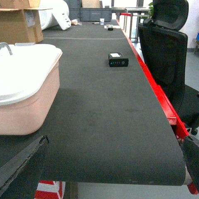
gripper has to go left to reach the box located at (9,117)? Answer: yes
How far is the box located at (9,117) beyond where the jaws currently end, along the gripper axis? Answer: about 217 millimetres
